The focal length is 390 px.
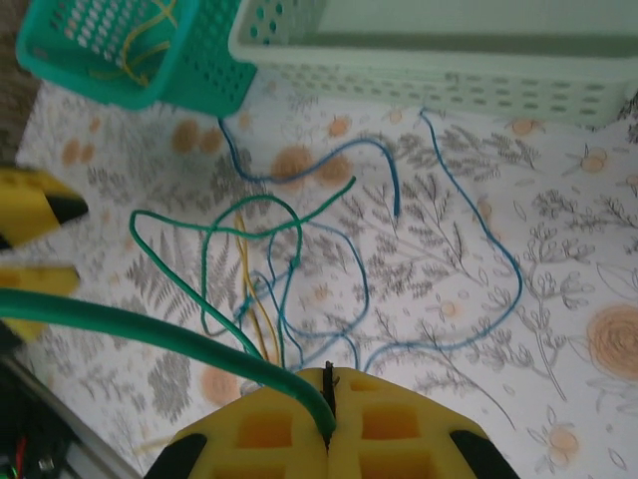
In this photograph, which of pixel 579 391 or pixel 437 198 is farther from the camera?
pixel 437 198

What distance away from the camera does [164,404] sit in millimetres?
357

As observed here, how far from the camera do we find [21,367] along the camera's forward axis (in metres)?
0.48

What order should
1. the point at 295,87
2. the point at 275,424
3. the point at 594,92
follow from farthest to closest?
the point at 295,87, the point at 594,92, the point at 275,424

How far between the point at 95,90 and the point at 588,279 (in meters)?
0.38

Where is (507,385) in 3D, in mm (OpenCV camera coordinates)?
(112, 88, 232)

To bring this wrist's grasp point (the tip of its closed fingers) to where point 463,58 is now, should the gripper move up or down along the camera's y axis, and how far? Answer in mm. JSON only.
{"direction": "up", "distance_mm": 127}

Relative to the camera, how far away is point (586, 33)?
24.3 centimetres

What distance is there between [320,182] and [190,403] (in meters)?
0.23

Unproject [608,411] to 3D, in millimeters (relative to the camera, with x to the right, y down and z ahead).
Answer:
(155, 93, 208)

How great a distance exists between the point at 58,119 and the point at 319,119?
434 millimetres

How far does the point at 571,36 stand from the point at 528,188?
0.10 metres

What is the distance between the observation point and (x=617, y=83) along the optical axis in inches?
6.47

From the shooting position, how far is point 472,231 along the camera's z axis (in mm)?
258

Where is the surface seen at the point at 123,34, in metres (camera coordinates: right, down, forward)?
(-0.233, -0.240, 0.452)

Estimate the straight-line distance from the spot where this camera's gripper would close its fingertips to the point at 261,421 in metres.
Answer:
0.03

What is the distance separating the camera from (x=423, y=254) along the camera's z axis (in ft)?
0.89

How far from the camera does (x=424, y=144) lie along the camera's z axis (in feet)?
0.93

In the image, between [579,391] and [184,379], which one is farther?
[184,379]

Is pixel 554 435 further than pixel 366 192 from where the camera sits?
No

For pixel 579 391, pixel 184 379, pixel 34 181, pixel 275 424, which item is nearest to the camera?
pixel 275 424

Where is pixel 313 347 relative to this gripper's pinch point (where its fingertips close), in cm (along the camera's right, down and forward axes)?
(-0.8, 4.7, 20.3)

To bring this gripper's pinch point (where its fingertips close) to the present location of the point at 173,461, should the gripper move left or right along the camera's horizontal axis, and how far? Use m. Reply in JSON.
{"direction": "left", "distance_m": 0.023}

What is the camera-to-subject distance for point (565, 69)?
17.2cm

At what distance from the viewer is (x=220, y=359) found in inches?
2.21

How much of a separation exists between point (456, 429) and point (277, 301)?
264mm

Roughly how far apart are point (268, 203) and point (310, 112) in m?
0.09
